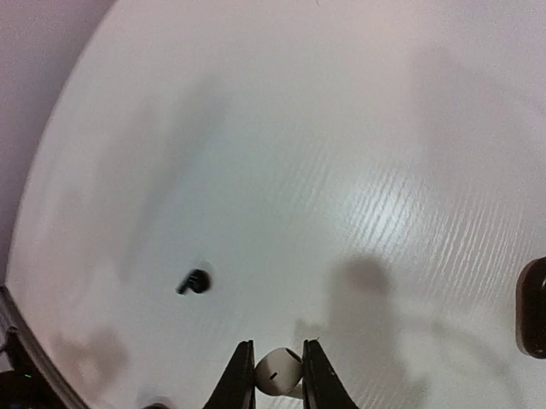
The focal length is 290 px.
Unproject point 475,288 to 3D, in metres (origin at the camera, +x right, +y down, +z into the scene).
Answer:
(0.131, 0.055, 0.152)

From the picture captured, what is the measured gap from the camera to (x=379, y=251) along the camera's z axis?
17.8 centimetres

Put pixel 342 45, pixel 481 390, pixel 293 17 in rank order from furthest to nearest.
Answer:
pixel 293 17 > pixel 342 45 > pixel 481 390

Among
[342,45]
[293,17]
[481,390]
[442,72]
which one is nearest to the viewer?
[481,390]

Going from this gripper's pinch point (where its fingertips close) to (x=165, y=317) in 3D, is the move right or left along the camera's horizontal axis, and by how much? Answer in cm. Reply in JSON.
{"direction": "left", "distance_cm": 9.3}

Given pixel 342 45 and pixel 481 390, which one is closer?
pixel 481 390

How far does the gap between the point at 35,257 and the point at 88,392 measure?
7.76 inches

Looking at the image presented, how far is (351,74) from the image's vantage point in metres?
0.205

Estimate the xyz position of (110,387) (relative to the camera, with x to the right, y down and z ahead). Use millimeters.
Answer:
(-173, 194, 230)

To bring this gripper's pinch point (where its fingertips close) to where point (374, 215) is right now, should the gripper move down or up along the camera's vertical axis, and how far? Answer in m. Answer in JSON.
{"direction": "up", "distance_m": 0.045}

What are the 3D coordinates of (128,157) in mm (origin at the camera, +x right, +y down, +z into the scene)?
(-146, -47, 264)

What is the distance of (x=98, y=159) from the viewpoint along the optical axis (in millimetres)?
282

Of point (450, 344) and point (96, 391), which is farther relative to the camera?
point (96, 391)

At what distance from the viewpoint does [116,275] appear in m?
0.245

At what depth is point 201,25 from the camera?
0.268 meters

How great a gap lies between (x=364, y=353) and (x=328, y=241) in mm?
80

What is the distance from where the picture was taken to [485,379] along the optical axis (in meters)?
0.136

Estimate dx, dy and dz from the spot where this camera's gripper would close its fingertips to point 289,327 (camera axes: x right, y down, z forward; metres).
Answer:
(0.009, 0.032, 0.094)

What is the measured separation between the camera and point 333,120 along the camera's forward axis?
20.3cm

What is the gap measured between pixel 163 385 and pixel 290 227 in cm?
18.2

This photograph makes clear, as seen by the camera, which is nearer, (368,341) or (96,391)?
(368,341)

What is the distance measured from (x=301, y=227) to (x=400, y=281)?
76 mm

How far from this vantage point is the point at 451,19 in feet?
0.602

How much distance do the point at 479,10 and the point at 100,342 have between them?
49.0 centimetres

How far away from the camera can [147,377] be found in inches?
8.55

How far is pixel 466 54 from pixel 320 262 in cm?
20.1

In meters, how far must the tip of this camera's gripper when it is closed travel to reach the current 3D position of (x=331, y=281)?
0.098
